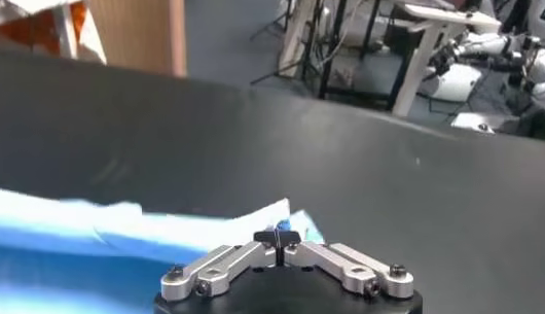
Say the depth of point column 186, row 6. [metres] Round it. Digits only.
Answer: 3.99
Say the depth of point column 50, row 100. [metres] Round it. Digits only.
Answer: 0.45
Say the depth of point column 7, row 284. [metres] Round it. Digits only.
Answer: 0.25
